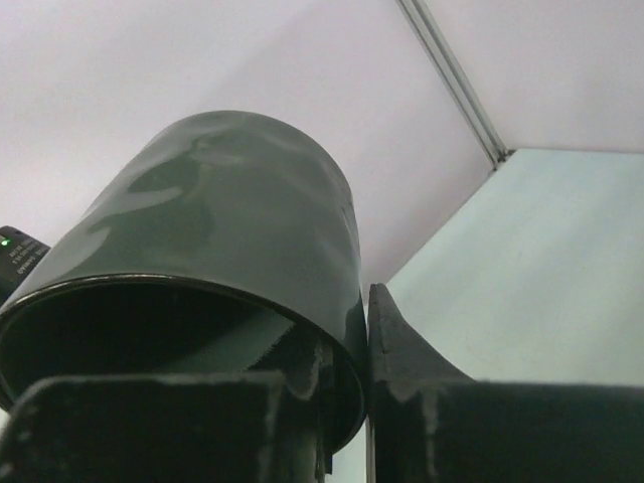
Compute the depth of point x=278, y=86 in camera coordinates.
28.9 inches
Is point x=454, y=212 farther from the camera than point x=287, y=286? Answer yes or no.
yes
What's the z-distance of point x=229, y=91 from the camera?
27.9 inches
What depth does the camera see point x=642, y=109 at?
21.8 inches
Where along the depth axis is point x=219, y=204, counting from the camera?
4.2 inches
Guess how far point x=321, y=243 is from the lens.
4.5 inches
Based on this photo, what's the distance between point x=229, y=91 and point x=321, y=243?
26.0 inches
